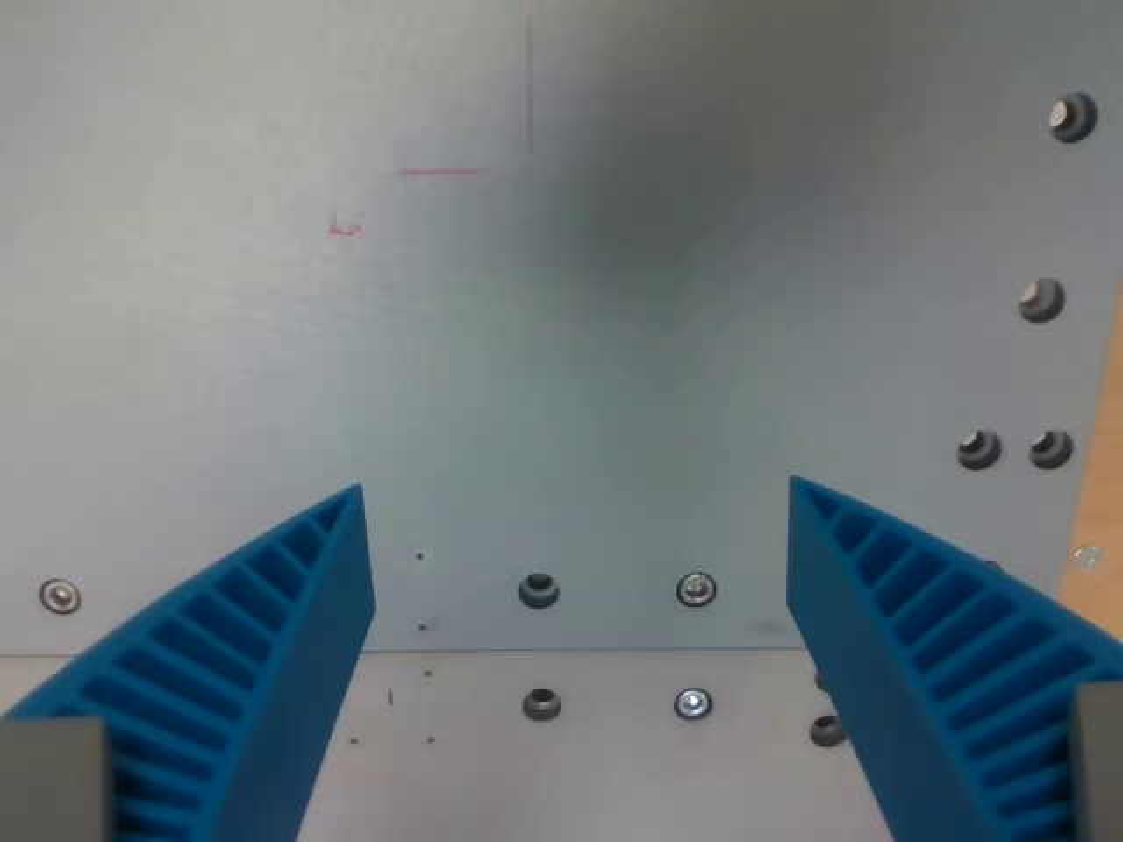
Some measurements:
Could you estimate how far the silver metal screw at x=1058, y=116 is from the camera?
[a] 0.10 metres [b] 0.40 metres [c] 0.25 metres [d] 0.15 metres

[b]

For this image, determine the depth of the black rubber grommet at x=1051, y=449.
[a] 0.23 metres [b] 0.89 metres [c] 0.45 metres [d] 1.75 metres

[c]

